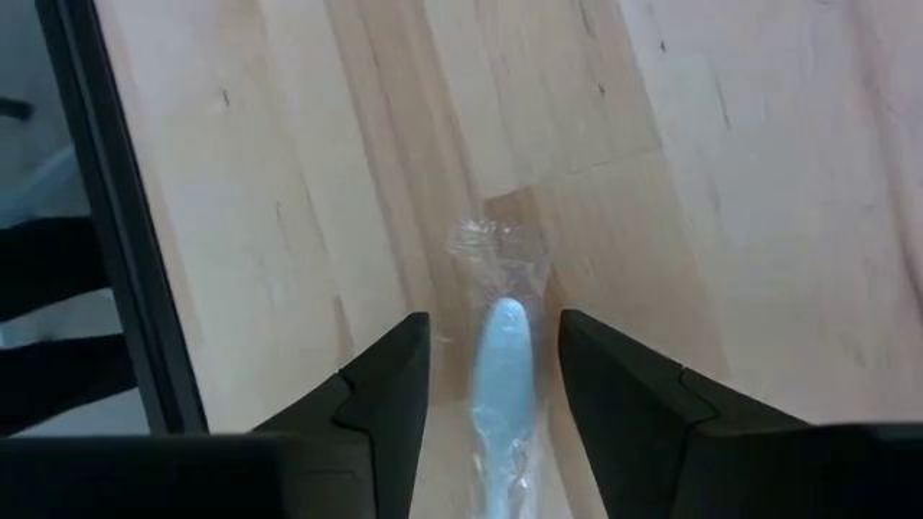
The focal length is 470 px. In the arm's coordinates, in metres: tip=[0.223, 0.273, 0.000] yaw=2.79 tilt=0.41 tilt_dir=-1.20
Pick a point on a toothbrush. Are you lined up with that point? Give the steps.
Toothbrush: pixel (505, 375)
Going straight down, the gripper lands at: (504, 335)
Gap right in the image ≈ 0.001 m
Gap up in the image ≈ -0.009 m
Image right, in the arm's axes = (cos(yaw), sin(yaw)) = (cos(2.79), sin(2.79)) = (-0.939, 0.344)
Image up, in the arm's axes = (-sin(yaw), cos(yaw)) = (-0.344, -0.939)
Move = gap right × image right + gap up × image up = 0.001 × (-0.939, 0.344) + (-0.009) × (-0.344, -0.939) = (0.002, 0.009) m
Goal = tip + move = (0.223, 0.273) + (0.002, 0.009) = (0.225, 0.282) m
Distance to move = √(0.002² + 0.009²) = 0.009 m
Lined up (within 0.02 m)? 0.009 < 0.02, so yes
